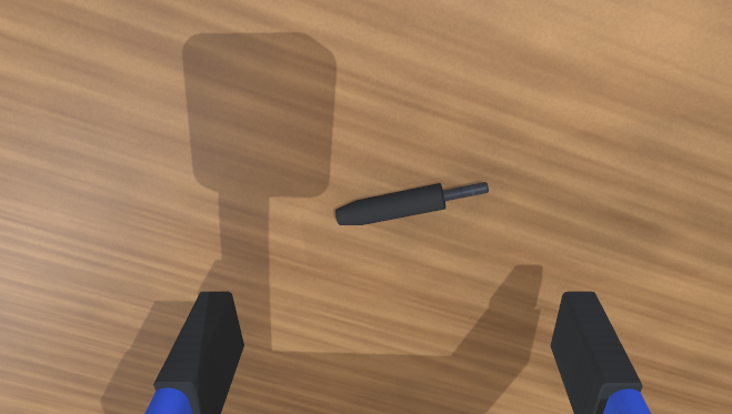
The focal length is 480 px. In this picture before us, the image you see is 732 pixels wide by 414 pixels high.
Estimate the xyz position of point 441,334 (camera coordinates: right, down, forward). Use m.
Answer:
(0.030, 0.050, 0.188)

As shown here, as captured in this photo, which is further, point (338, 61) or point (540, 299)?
point (540, 299)

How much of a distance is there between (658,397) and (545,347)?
0.188 ft

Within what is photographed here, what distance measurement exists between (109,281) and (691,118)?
206mm

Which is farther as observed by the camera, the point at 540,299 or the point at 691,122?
the point at 540,299

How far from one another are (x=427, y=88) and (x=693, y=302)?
124mm

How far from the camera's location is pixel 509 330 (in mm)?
183

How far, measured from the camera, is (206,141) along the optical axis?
0.496 feet

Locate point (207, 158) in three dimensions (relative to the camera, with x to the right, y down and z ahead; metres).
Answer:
(-0.050, -0.016, 0.155)

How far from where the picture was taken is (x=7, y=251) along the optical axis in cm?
18.8

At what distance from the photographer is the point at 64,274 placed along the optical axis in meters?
0.19

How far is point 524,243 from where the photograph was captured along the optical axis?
0.522 feet

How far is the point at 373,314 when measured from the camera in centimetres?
18.6

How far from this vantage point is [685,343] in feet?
0.58

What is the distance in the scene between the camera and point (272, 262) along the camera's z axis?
17.6cm

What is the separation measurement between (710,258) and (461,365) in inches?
3.90
